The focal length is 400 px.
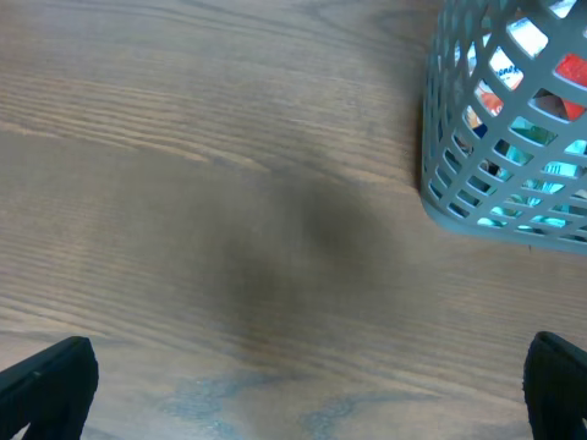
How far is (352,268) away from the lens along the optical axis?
1.171ft

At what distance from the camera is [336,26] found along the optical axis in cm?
49.9

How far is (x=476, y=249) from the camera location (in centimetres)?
37.2

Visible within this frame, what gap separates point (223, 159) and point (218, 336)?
17.5 centimetres

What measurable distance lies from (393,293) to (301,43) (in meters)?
0.319

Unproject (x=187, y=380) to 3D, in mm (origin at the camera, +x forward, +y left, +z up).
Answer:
(307, 83, -126)

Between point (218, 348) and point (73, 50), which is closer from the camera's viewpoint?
point (218, 348)

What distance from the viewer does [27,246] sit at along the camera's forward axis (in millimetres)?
348

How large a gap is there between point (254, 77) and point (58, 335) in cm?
32.7

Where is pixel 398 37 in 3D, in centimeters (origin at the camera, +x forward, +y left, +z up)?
(49.6, -13.0, 22.8)

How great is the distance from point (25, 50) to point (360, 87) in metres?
0.394

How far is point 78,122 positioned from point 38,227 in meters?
0.123

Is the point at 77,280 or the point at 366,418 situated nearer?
the point at 366,418

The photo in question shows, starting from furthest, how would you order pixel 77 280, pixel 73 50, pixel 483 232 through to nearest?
pixel 73 50
pixel 483 232
pixel 77 280

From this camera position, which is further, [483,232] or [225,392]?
[483,232]

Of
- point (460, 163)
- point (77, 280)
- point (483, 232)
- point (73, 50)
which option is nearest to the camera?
point (460, 163)

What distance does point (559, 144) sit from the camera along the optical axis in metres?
0.220

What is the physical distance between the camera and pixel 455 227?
37.4cm

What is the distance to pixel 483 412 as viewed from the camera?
0.310 metres

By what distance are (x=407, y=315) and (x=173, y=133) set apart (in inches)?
11.45

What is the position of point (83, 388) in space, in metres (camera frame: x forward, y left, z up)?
(0.092, 0.049, -0.040)

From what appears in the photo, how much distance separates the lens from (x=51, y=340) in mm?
313

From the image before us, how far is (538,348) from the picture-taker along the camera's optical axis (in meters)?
0.089
